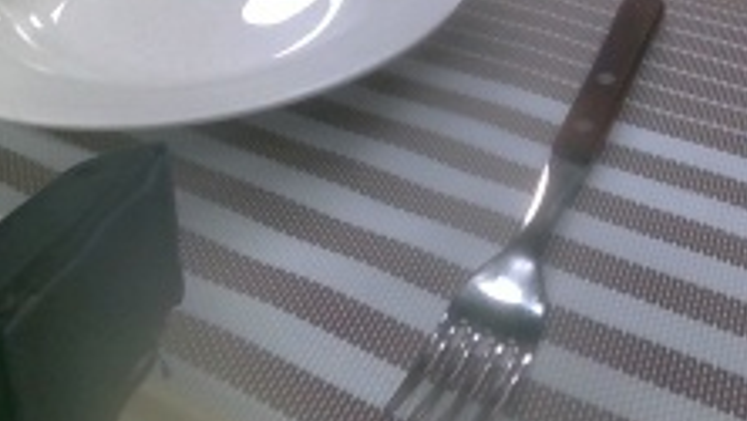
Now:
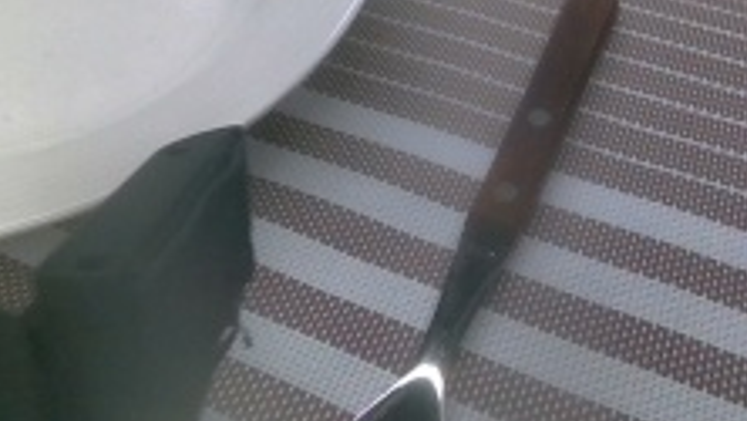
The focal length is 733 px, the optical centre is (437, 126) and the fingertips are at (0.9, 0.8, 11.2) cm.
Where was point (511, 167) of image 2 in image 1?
[587, 109]
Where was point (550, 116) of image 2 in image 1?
[614, 78]
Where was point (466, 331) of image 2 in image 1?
[555, 222]
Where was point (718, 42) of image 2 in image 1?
[746, 39]
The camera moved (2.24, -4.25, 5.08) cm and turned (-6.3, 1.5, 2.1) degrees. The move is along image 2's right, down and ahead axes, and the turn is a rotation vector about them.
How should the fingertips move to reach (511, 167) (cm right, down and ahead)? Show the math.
In image 1: (587, 109)
Lens distortion: small
Corrected for the turn = (587, 109) rotated by (6.3, -1.5, -2.1) degrees = (566, 23)
Disparity in y = 23 − 167 = -144 px
Pixels from centre = 23 − 126 = -103 px
Depth = (focal length × move down − pixels from centre × move ahead) / disparity = (733 × (-4.25) − (-103) × 5.08) / (-144) = (-3115.25 − (-523.24)) / (-144) = -2592.01 / (-144) = 18.0 cm
Right of the camera = (x − centre x) × depth / focal length = (511 − 437) × 18.0 / 733 = 1.8 cm
Down from the camera = (y − centre y) × depth / focal length = (167 − 126) × 18.0 / 733 = 1.0 cm
From the fingertips = (right, down, depth) − fingertips = (1.8, 1.0, 18.0) − (0.9, 0.8, 11.2) = (0.9, 0.2, 6.8) cm
Between the fingers? no
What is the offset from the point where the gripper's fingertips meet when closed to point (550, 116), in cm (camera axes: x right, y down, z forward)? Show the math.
In image 1: (614, 78)
Lens distortion: small
Corrected for the turn = (614, 78) rotated by (6.3, -1.5, -2.1) degrees = (593, -10)
Disparity in y = -10 − 116 = -126 px
Pixels from centre = -10 − 126 = -136 px
Depth = (focal length × move down − pixels from centre × move ahead) / disparity = (733 × (-4.25) − (-136) × 5.08) / (-126) = (-3115.25 − (-690.88)) / (-126) = -2424.37 / (-126) = 19.2 cm
Right of the camera = (x − centre x) × depth / focal length = (550 − 437) × 19.2 / 733 = 3.0 cm
Down from the camera = (y − centre y) × depth / focal length = (116 − 126) × 19.2 / 733 = -0.3 cm
From the fingertips = (right, down, depth) − fingertips = (3.0, -0.3, 19.2) − (0.9, 0.8, 11.2) = (2.1, -1.1, 8.0) cm
Between the fingers? no
